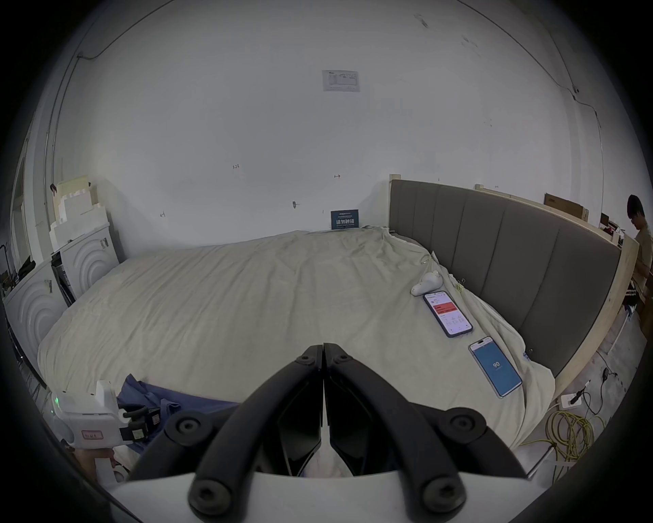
1. Check whether the spot at (478, 383) lies at a greater depth than the spot at (204, 264).
no
2. Which is further off, the spot at (219, 396) or the spot at (431, 179)? Tell me briefly.
The spot at (431, 179), it's more distant.
3. Tell me how far it is between the spot at (204, 264) and the spot at (420, 112). No need to be exact. Tell me briefly.
About 1.59 m apart.
4. depth from camera for the spot at (392, 397)
No need to be exact. Tell me briefly.
Its depth is about 0.06 m.
5. How far back is the spot at (420, 112) relative to the spot at (413, 335), as seen by the camera? No need to be exact. Tell me briefly.
Around 0.54 m deeper.
